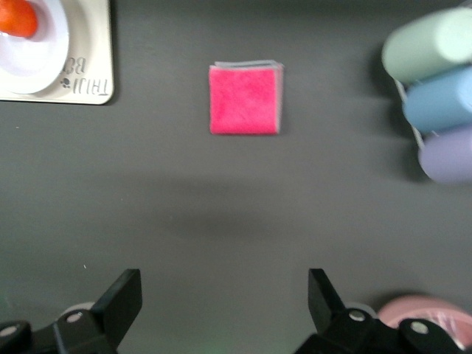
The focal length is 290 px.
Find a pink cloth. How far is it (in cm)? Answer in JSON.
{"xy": [245, 99], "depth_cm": 48.4}
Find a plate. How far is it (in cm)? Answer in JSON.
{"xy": [46, 54], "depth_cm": 55.1}
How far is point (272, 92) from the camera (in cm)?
47.4
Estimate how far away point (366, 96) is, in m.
0.47
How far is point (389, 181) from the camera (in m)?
0.49
